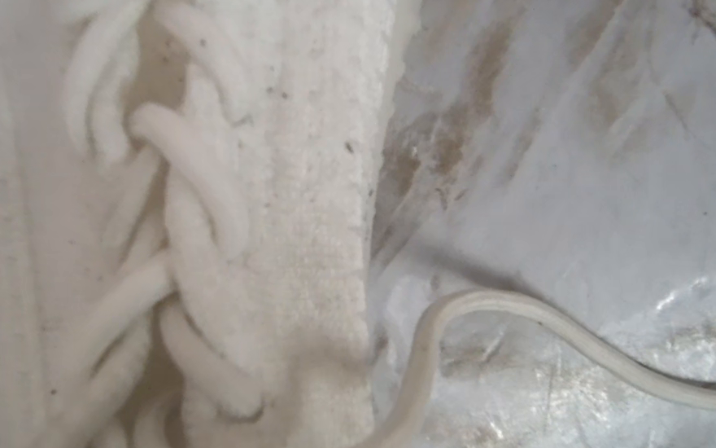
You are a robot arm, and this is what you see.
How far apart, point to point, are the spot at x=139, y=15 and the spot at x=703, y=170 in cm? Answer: Approximately 12cm.
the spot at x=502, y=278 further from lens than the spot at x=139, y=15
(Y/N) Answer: Y.
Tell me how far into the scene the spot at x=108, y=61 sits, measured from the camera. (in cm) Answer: Approximately 8cm.
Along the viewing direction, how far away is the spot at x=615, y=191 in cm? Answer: Approximately 13cm.
